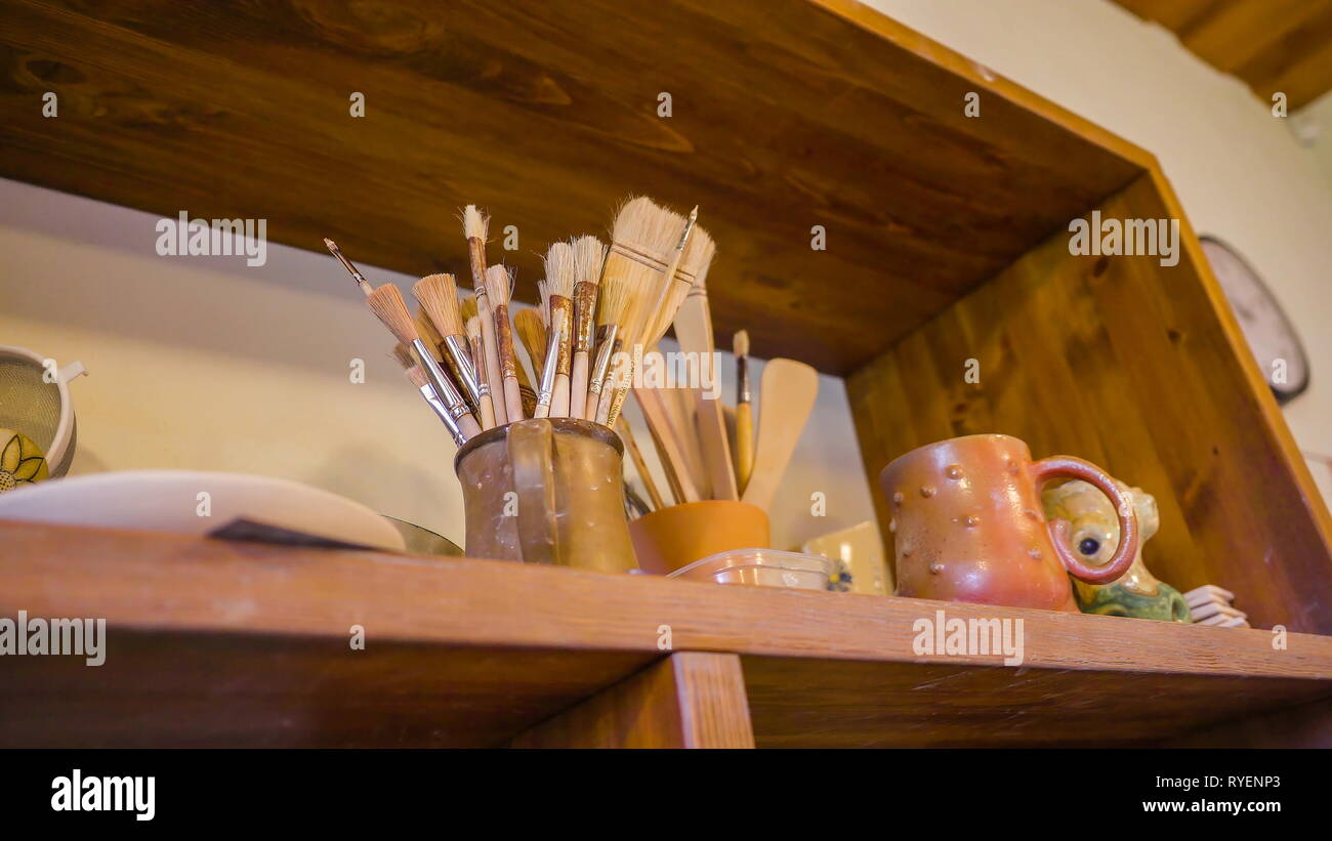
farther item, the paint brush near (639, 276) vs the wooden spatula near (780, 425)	the wooden spatula
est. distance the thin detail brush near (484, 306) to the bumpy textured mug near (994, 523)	28.6 centimeters
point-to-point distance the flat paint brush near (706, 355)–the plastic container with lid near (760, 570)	17.6 centimeters
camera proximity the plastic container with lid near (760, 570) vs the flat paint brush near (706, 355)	the plastic container with lid
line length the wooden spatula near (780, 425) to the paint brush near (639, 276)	16.1 centimeters
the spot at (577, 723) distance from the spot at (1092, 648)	24.3 centimeters
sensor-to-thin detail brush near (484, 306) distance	64.8 centimeters
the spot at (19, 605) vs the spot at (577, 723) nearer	the spot at (19, 605)
